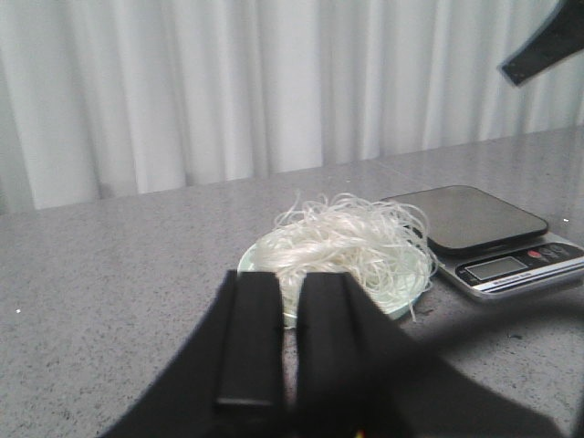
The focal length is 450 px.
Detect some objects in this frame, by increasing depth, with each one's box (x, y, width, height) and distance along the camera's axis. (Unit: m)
1. white shredded noodle pile: [251, 193, 183, 125], 0.398 m
2. digital kitchen scale: [391, 185, 193, 116], 0.440 m
3. pale green plate: [237, 245, 186, 83], 0.452 m
4. white curtain: [0, 0, 584, 213], 0.681 m

